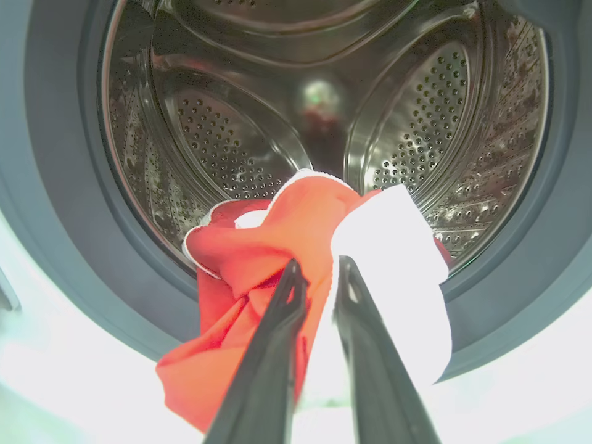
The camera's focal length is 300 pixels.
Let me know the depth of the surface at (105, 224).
0.218 m
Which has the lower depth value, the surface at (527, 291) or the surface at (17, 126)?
the surface at (17, 126)
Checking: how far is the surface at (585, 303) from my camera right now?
0.177 m
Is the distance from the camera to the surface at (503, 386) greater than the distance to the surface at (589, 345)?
yep
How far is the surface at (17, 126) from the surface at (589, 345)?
0.367 m
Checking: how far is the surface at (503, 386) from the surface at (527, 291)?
0.104 m
